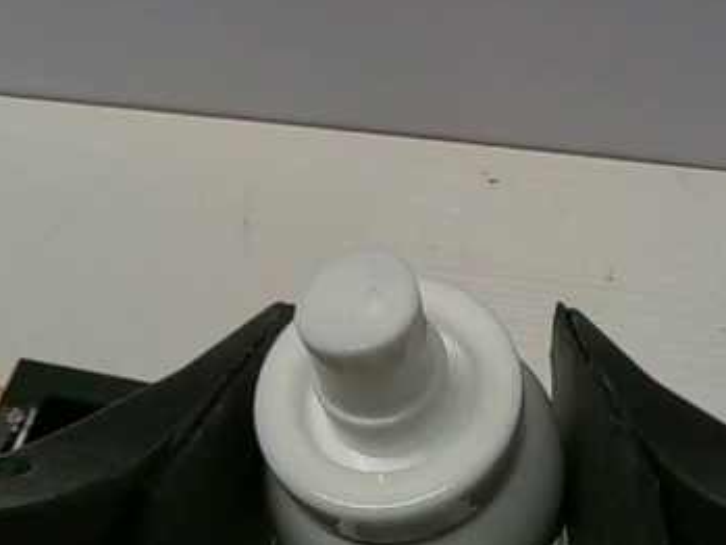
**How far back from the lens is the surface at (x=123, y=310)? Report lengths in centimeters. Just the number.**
43.8

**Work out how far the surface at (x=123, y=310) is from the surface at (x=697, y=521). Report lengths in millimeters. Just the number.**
407

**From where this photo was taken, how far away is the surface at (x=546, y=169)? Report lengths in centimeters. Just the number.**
41.9

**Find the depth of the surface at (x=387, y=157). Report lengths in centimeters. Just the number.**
44.7

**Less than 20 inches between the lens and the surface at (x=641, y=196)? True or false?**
true

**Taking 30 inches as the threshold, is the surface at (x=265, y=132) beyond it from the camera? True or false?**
false

